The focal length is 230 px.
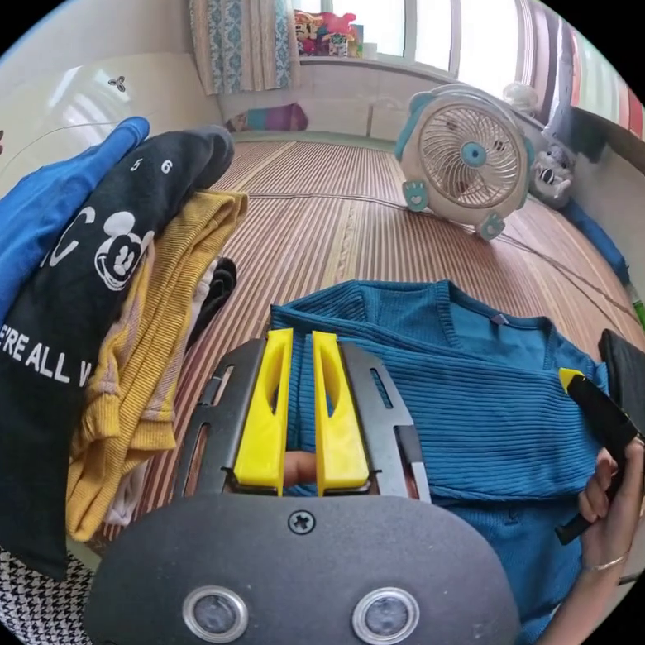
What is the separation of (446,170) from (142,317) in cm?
62.1

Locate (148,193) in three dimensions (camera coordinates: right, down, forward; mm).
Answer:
(-119, -94, 122)

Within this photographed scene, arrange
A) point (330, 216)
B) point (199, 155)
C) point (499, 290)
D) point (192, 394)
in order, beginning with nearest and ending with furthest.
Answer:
point (199, 155) < point (192, 394) < point (499, 290) < point (330, 216)

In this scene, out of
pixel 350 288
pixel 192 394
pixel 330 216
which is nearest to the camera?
pixel 192 394

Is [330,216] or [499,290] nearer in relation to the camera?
[499,290]

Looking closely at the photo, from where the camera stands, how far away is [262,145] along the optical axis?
96.7 cm

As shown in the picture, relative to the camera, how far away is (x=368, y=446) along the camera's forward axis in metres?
0.068

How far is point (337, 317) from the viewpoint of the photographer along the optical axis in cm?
30.0

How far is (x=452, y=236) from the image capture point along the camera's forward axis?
47.9cm

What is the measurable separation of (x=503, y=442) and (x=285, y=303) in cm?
33.0

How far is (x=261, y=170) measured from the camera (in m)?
0.698

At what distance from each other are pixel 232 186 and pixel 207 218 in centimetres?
55.5

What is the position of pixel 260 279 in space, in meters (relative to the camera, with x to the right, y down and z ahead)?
(-0.093, -0.067, 0.345)

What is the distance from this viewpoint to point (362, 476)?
60mm

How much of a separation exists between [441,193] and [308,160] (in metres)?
0.565

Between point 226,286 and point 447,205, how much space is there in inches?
20.20

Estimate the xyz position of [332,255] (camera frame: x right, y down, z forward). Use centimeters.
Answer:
(1.7, -11.2, 38.5)

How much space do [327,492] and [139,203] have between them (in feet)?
0.634

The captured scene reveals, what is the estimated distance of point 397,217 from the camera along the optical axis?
0.500 meters

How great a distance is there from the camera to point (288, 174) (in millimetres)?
670

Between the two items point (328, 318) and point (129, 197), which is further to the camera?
point (328, 318)

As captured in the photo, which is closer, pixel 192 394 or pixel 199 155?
pixel 199 155

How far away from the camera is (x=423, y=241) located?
0.444m
